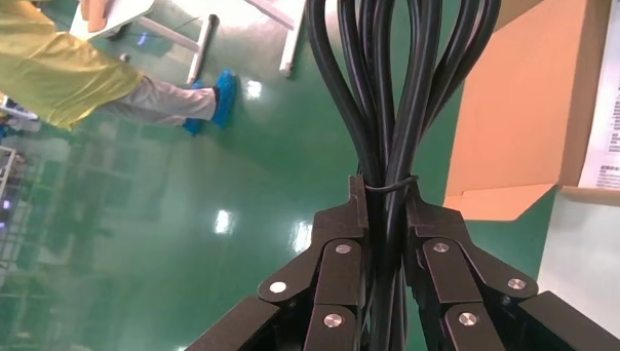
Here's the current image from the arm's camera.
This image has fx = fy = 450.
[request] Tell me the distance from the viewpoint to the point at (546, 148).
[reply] 464 mm
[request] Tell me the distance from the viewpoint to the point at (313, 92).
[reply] 1983 mm
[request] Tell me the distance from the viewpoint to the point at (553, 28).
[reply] 476 mm
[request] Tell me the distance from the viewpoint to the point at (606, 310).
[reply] 395 mm
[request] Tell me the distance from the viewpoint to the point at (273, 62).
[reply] 2224 mm
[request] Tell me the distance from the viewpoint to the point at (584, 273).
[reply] 416 mm
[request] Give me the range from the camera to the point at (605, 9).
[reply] 450 mm
